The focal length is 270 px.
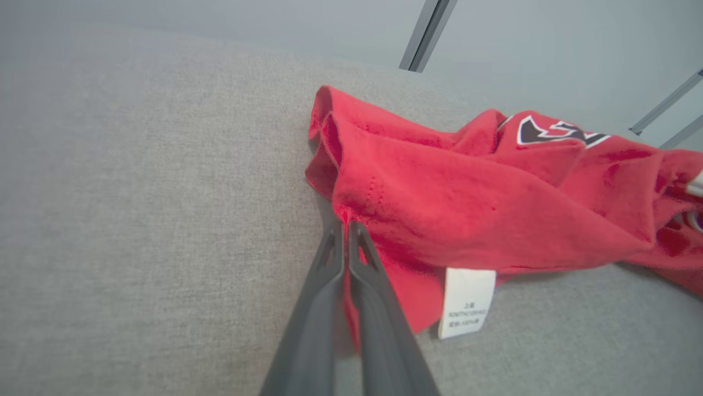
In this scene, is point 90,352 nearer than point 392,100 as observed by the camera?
Yes

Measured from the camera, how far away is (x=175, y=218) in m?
0.125

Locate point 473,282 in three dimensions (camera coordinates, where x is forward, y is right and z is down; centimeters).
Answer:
(12.2, 5.6, 3.3)

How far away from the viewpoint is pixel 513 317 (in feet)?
0.470

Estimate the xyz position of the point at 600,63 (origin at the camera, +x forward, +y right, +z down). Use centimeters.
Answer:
(72.1, 70.7, -41.7)

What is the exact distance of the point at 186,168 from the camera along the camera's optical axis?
143mm

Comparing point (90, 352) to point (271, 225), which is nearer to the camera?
point (90, 352)

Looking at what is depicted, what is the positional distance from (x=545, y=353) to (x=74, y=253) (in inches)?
8.83

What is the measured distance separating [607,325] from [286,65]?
320 millimetres

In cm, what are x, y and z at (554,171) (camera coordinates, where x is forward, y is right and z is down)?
(14.7, 11.4, -2.2)

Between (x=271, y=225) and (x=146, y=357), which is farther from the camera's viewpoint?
(x=271, y=225)

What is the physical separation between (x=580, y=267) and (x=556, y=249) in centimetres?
2.6

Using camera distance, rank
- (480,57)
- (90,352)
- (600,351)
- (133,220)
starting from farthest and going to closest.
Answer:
(480,57)
(600,351)
(133,220)
(90,352)

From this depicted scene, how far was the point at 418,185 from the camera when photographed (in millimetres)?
115

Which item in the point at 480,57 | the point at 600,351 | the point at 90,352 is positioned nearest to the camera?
the point at 90,352

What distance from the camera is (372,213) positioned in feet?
0.346

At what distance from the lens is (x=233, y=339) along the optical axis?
0.339ft

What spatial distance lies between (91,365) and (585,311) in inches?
9.64

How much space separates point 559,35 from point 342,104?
0.809 metres

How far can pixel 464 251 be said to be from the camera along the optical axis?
116 millimetres

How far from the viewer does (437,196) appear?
11.5cm

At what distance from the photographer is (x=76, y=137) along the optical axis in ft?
0.453

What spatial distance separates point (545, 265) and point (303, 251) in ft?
0.403
